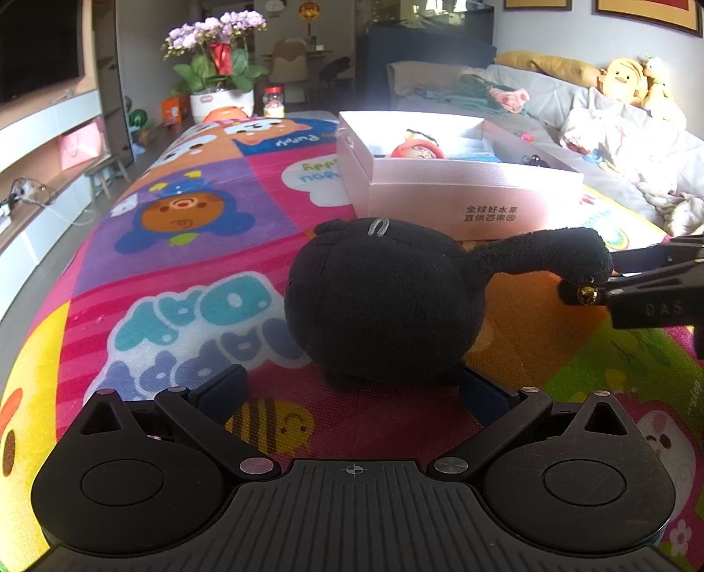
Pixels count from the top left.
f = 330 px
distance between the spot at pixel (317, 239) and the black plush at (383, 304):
0.039 metres
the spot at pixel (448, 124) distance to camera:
0.365 metres
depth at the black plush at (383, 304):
0.114 metres
